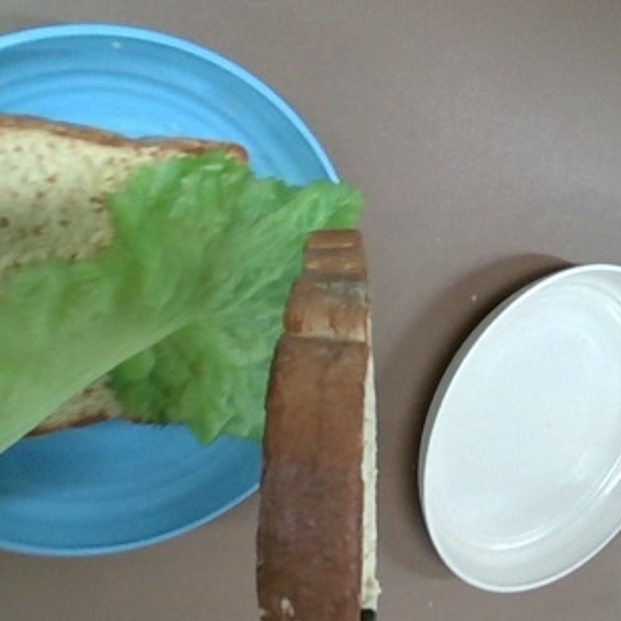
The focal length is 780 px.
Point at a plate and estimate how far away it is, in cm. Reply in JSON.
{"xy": [83, 513], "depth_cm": 31.6}
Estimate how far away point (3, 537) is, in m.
0.293
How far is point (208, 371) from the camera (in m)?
0.266
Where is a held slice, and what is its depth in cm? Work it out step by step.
Position in the image: (317, 452)
Opposite edges: (264, 440), (371, 447)
Apparent size = √((371 − 264)² + (447 − 440)²) = 107 px
Real size ≈ 1.6 cm
Distance = focal length × real size ÷ apparent size = 780 × 1.6 ÷ 107 = 11.7 cm
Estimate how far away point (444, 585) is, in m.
0.471
